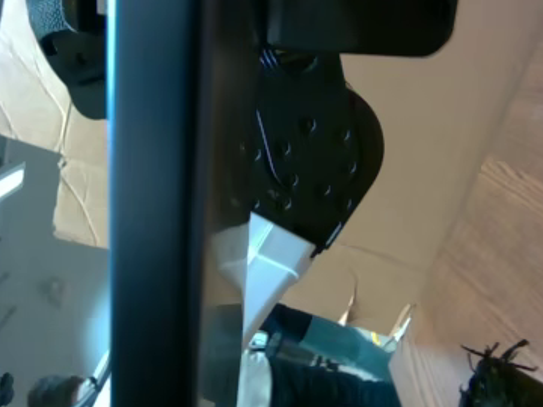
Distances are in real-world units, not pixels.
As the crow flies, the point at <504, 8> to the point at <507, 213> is 31.7 centimetres.
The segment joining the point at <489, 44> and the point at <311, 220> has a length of 68.4 centimetres.
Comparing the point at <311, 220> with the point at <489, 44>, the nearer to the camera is the point at <311, 220>.
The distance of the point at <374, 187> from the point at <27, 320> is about 446.7 centimetres.
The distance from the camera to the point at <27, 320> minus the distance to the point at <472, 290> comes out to 367.8 centimetres.
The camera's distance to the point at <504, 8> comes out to 76.2 centimetres.
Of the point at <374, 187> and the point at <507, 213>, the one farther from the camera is the point at <374, 187>.
